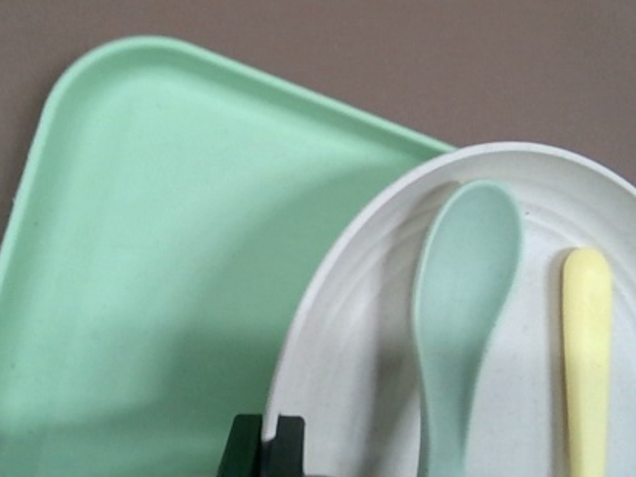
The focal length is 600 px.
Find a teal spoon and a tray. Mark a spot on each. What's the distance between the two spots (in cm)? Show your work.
Teal spoon: pixel (472, 255), depth ≈ 17.5 cm
Tray: pixel (193, 182), depth ≈ 18.9 cm
Offset in the image plane ≈ 8.7 cm
Depth offset = 18.9 − 17.5 = 1.4 cm
Distance = √(offset in the image plane² + depth offset²) = √(8.7² + 1.4²) = 8.8 cm
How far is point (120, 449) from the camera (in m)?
0.175
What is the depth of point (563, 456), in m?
0.200
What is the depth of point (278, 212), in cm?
19.9
